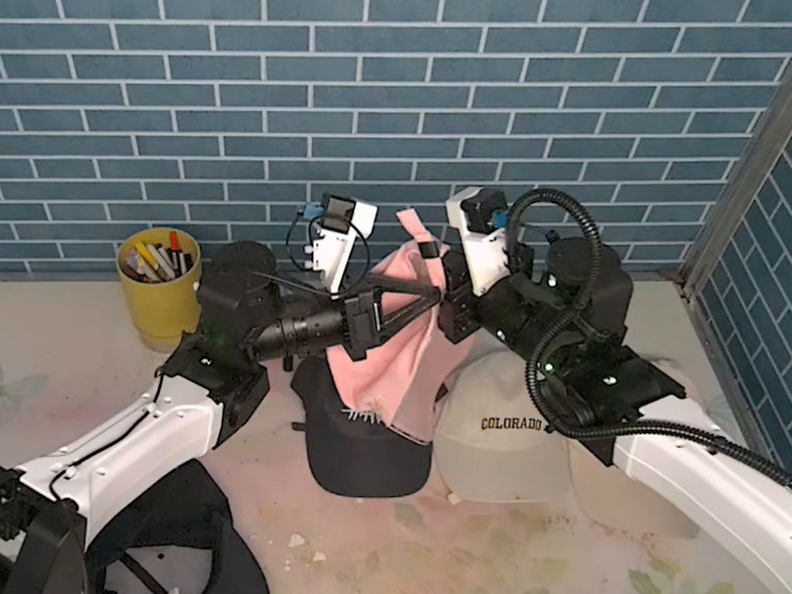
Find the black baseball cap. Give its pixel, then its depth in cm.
(171, 564), 91.6 cm
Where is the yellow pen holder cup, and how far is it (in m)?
(157, 291), 1.048 m
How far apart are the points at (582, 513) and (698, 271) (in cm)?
51.6
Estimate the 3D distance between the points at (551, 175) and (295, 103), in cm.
39.6
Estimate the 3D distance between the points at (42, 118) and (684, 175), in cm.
92.8
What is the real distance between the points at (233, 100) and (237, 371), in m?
0.506
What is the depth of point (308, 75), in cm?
99.5
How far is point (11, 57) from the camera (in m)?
0.977
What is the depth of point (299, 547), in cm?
94.2
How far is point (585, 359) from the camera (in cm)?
62.1
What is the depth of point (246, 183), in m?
1.137
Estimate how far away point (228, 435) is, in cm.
67.6
